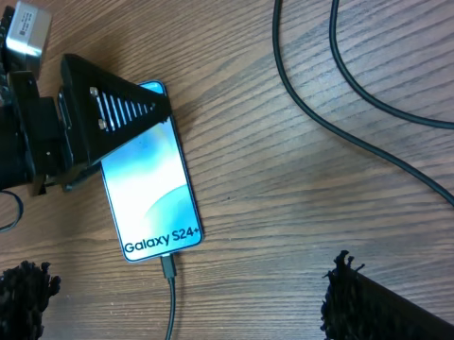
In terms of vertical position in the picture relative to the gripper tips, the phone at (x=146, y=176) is further up.
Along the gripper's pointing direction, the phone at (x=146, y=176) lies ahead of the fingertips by 19.8 centimetres.
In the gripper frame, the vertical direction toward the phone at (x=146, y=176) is down.
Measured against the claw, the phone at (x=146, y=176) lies left.
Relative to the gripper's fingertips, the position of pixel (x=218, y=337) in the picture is lower.
